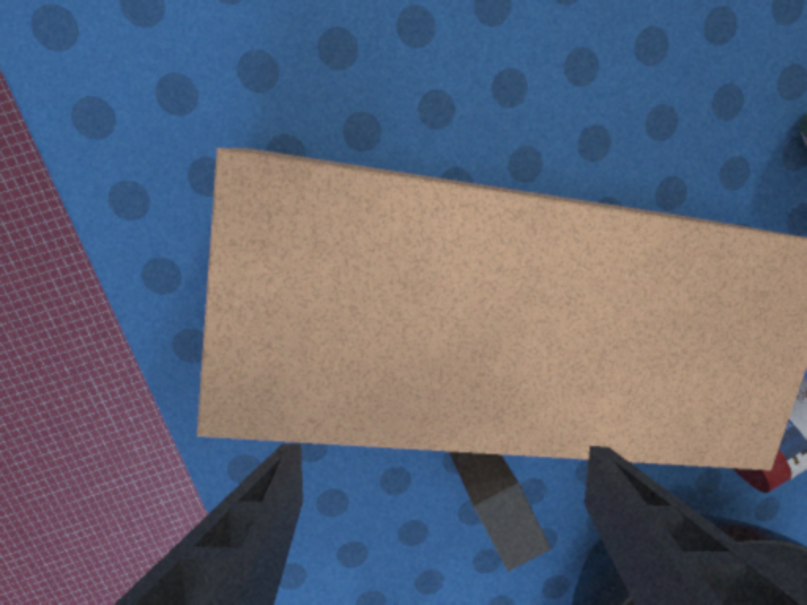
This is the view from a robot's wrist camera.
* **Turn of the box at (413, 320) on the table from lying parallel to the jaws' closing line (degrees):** 8 deg
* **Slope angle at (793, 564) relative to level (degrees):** 66 deg
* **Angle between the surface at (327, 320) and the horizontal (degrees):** 0 deg
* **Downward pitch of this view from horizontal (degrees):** 72 deg
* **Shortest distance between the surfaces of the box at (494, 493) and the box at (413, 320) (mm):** 17 millimeters
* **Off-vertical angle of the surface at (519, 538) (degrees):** 90 deg
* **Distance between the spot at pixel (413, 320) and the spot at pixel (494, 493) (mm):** 93 millimeters
